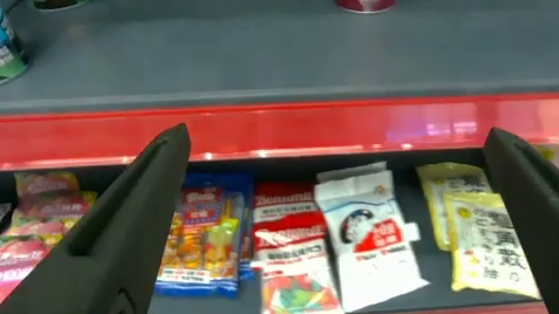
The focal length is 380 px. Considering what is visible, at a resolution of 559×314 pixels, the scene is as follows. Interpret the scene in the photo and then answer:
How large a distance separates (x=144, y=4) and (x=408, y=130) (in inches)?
12.87

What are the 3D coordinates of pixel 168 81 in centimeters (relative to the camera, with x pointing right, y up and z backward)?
(-8.8, 6.1, -31.7)

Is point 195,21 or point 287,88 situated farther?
point 195,21

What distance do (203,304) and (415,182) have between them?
0.45m

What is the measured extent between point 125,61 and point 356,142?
0.693 ft

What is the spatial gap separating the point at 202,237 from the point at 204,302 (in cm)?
10.7

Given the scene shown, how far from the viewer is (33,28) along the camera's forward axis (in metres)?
0.41

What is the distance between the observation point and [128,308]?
3.33 inches

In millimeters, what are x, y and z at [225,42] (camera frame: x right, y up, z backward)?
(-49, 105, -360)

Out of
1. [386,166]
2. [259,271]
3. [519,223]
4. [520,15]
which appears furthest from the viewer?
[386,166]

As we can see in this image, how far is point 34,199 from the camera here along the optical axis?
30.51 inches

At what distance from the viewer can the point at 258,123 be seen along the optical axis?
0.943ft

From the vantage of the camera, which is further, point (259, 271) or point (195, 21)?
point (259, 271)

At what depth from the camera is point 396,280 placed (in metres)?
0.60

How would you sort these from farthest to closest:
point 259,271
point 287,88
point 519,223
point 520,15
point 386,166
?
point 386,166 > point 259,271 > point 520,15 > point 287,88 > point 519,223

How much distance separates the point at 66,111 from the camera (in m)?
0.30

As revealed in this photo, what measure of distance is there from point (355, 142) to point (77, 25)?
0.31 metres

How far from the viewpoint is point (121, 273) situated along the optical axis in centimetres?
8.2

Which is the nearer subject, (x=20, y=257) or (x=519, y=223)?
(x=519, y=223)

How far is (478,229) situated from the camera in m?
0.64

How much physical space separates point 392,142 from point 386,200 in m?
0.40

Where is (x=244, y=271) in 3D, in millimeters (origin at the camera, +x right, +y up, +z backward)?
(-56, -187, -637)

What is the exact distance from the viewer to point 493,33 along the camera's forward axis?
1.118 ft
